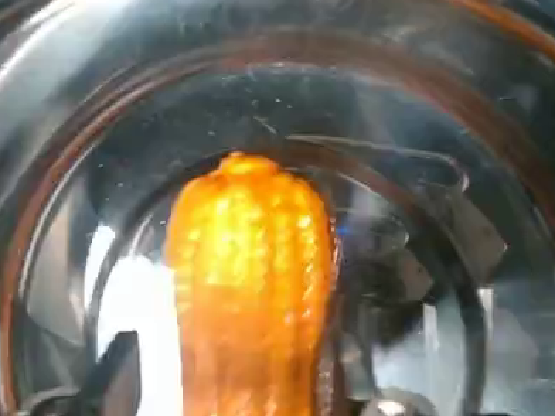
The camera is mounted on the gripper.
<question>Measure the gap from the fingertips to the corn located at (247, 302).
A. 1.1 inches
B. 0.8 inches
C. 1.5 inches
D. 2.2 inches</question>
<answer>C</answer>
